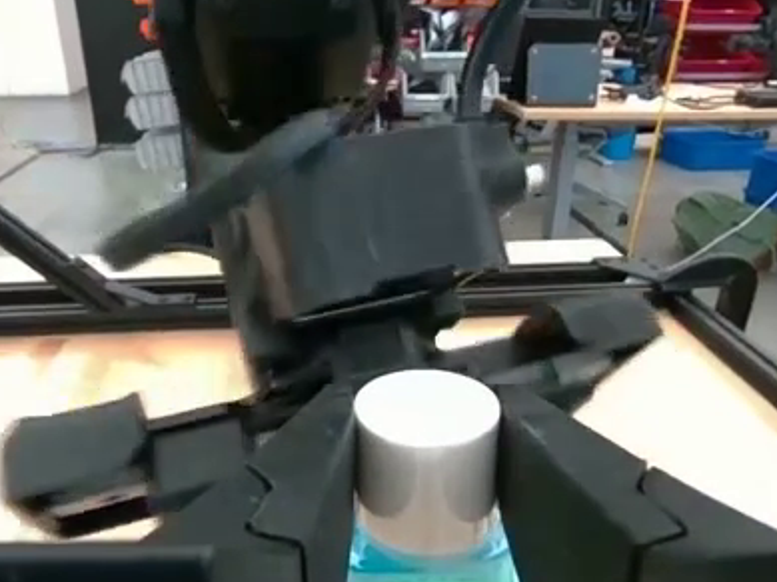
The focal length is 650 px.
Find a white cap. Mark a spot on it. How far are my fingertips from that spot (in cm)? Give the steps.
Where the fingertips would meet: at (421, 408), depth ≈ 10.9 cm
White cap: at (428, 413), depth ≈ 9.8 cm
Ahead = object depth − fingertip depth = 9.8 − 10.9 = -1.1 cm
Right of the fingertips ≈ 0.0 cm
Down from the fingertips ≈ -0.1 cm
Total distance = √(ahead² + right² + down²) = √((-1.1)² + 0.0² + (-0.1)²) = 1.1 cm
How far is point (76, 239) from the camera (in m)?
2.973
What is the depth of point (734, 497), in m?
0.375
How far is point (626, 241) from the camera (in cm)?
295.9
